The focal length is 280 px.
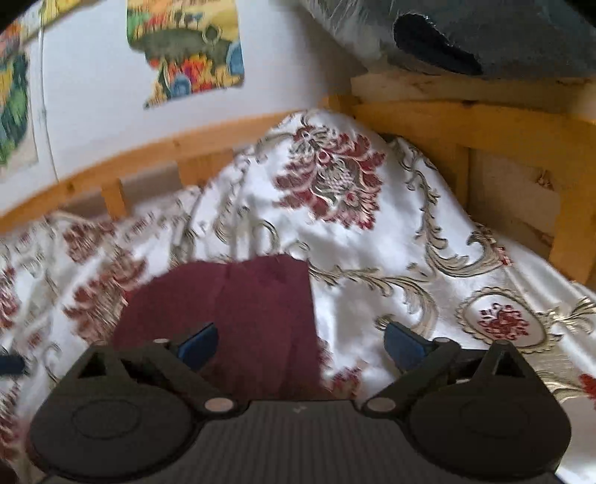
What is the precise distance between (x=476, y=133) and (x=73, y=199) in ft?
2.53

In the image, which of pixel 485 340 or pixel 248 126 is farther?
pixel 248 126

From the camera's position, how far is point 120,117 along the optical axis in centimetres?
47.7

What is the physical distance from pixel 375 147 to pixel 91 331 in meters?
0.48

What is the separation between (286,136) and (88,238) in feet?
1.51

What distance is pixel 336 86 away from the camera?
1.853 ft

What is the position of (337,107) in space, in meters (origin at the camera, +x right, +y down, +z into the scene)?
(0.072, -0.304, 0.497)

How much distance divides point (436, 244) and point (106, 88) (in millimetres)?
727

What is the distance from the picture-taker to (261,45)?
19.09 inches

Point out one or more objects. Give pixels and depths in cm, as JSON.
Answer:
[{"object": "shiny white bedspread", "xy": [373, 261], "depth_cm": 28.2}]

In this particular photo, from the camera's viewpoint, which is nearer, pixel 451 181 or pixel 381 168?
pixel 451 181

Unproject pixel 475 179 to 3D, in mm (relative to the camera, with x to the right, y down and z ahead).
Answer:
(212, -96, 278)

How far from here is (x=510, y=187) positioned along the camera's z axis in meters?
0.23

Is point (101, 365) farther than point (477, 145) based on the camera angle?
No

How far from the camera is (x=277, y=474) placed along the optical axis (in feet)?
0.12

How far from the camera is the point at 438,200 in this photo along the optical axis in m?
0.27

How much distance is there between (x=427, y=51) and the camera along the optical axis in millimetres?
185

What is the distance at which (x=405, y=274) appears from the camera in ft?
0.83
